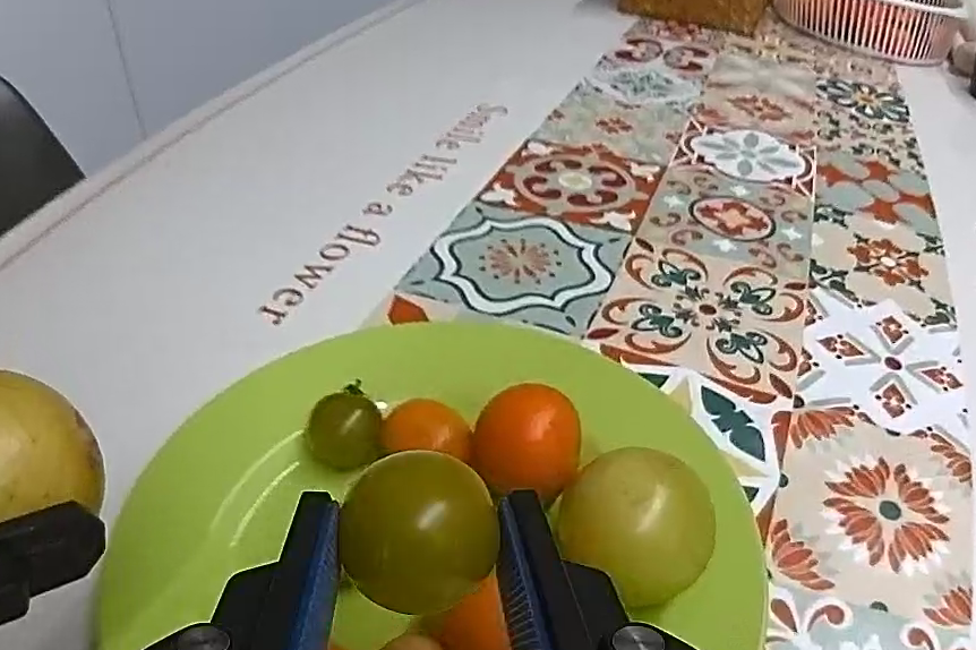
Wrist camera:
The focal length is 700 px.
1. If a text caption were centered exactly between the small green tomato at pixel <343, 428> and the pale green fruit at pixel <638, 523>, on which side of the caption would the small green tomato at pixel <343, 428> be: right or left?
left
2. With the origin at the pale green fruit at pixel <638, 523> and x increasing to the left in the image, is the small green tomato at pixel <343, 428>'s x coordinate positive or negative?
positive
